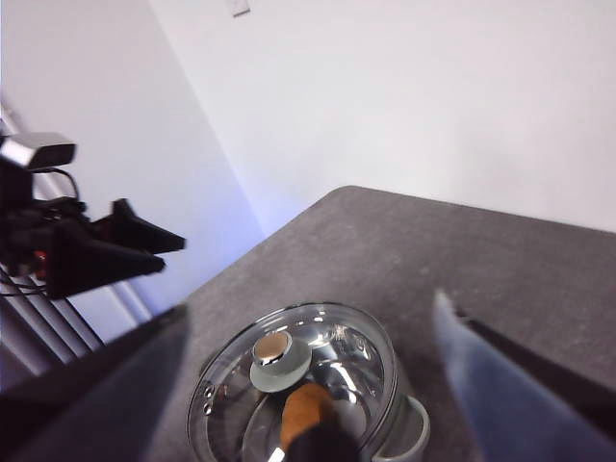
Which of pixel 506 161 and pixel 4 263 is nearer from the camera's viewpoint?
pixel 4 263

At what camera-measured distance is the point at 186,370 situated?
0.766 meters

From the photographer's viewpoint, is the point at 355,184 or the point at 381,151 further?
the point at 355,184

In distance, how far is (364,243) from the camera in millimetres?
901

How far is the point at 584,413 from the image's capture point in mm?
62

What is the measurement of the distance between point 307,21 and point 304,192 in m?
0.515

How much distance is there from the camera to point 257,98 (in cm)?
120.6

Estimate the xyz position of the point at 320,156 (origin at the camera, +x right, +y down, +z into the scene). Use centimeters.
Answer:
(1.2, -19.6, 115.9)

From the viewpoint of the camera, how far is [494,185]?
81.1 cm

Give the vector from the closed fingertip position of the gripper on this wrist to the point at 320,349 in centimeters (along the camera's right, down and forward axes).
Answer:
(0.7, 12.9, 42.3)

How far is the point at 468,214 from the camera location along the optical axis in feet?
2.826

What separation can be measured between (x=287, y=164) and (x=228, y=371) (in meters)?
0.843

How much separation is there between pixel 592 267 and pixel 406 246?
306 mm

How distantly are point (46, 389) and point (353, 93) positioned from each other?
3.068ft

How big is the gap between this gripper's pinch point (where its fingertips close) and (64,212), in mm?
349

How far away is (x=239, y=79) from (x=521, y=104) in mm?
788

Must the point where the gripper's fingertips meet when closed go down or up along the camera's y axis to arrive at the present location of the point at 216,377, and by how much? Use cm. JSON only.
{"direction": "down", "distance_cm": 15.4}

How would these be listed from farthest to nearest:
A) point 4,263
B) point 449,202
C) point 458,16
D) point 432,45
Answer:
1. point 449,202
2. point 432,45
3. point 458,16
4. point 4,263

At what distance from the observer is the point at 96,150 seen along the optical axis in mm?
1268

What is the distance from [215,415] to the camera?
0.179 ft

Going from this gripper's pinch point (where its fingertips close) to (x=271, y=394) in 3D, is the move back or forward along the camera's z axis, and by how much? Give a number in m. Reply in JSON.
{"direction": "back", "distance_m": 0.054}

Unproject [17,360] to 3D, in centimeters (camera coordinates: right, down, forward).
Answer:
(-76.3, 33.6, 111.3)

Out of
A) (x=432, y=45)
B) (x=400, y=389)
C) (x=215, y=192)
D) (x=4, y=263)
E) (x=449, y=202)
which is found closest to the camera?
(x=400, y=389)

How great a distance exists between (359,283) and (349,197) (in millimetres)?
347

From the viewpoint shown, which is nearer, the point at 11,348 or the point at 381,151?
the point at 381,151

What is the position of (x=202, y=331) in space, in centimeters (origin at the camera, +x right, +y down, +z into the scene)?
(-21.9, 19.7, 84.1)

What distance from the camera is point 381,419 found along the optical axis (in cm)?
7.0
